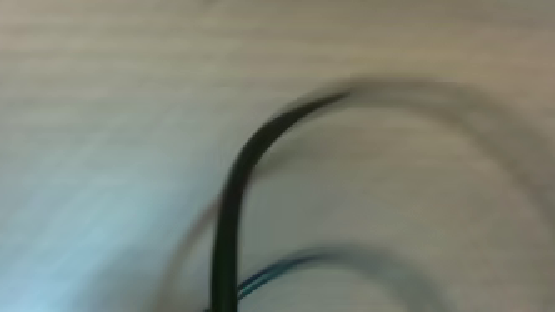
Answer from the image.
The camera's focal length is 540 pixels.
[INFO] range to point x=452, y=22 (centimeters): 23.9
[INFO] range to point x=80, y=105 (centimeters): 19.3
[INFO] range to point x=412, y=276 (centimeters): 20.6
[INFO] range to point x=320, y=125 (centimeters): 21.3
[INFO] range to point x=364, y=145 (centimeters): 21.5
[INFO] range to point x=270, y=191 (centimeters): 20.1
[INFO] distance from camera to point x=279, y=114 (centimeters): 21.0
[INFO] real distance point x=412, y=276 to point x=270, y=191 (centimeters): 6.2
